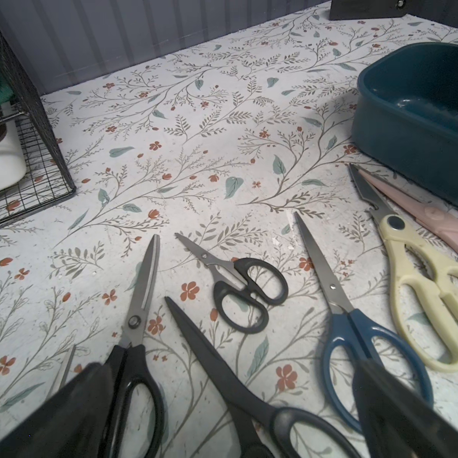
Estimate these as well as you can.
Input: Is the fingertip distance to the small black scissors near (238, 268) shorter than 56 mm?
Output: No
Input: Determine the left-right offset of the blue-handled scissors near (352, 331) from the fingertips. (Unit: mm)
Output: Something like 89 mm to the right.
Input: How far forward until the jaws are level with the blue-handled scissors near (352, 331)? (Unit: mm)
Output: Still 71 mm.
